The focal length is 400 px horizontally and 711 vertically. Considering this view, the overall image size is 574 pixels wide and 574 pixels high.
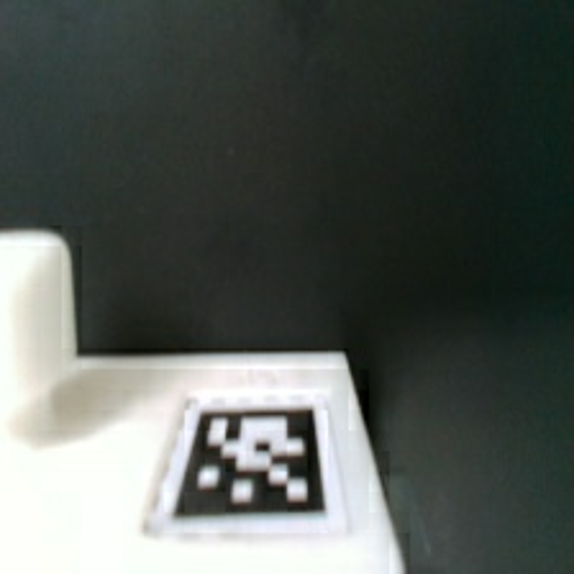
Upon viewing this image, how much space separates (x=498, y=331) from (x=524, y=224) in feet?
0.05

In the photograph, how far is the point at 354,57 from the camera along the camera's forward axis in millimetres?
82

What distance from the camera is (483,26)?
0.268ft

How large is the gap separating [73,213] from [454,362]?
0.278ft

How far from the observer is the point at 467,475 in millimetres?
95

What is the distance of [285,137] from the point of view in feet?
0.27

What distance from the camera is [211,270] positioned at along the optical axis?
0.287 ft

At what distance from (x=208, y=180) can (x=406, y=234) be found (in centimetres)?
4.2

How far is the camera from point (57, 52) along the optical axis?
0.264 feet

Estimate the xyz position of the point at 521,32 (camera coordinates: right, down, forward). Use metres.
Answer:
(0.047, -0.029, 0.082)

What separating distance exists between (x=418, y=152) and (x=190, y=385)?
0.05m

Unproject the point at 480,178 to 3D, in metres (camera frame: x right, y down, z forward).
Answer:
(0.040, -0.012, 0.086)

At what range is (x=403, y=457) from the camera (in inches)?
3.71

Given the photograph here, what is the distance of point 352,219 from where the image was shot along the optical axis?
86mm

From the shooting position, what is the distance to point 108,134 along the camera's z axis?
83mm

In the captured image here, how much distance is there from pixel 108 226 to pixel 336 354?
0.168 ft

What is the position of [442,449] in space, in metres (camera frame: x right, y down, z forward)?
(0.035, 0.022, 0.094)
